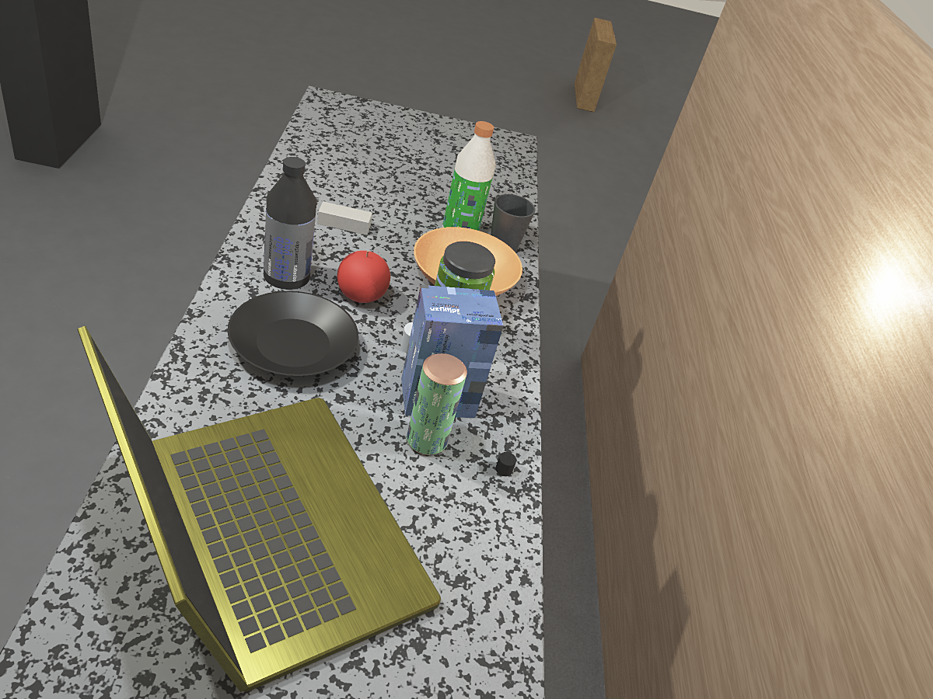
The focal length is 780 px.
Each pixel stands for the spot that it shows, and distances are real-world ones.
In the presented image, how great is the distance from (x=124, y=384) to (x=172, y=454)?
3.218ft

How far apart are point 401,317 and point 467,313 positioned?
25.2 cm

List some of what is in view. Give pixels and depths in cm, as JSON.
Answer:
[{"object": "laptop", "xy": [268, 533], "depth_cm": 84.8}, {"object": "cap", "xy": [505, 464], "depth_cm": 98.1}]

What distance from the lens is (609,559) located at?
5.224 feet

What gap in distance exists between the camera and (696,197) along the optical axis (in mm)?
1500

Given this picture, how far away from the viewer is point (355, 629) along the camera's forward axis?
789 millimetres

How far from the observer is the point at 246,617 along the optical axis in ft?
2.544

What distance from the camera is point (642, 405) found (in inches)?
61.95

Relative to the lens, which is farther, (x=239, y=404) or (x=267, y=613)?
(x=239, y=404)

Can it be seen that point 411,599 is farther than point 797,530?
No

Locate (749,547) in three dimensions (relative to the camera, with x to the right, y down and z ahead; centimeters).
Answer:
(37.2, 26.1, 102.8)

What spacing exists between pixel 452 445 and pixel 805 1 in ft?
2.822

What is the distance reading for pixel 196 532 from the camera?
83.3 cm

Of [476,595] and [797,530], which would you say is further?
[797,530]

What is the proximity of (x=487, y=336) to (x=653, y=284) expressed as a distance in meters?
0.799

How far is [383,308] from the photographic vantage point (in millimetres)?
1193

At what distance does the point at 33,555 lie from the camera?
1434 mm

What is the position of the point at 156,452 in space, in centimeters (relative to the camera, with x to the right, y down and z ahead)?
(-35.5, 11.8, 89.9)
